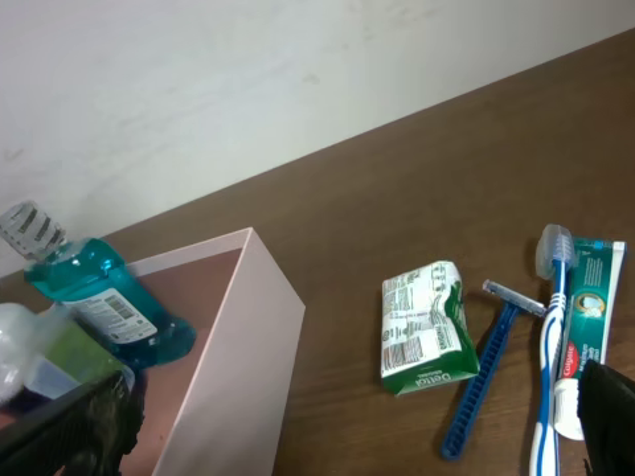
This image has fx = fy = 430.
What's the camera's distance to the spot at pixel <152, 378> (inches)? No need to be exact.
4 inches
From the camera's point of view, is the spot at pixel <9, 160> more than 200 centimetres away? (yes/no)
No
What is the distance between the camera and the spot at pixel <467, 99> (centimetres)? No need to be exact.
55 centimetres
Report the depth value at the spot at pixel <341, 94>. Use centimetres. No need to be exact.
58 centimetres
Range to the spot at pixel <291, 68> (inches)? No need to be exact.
22 inches
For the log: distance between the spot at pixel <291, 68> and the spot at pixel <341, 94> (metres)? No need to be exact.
0.08 metres
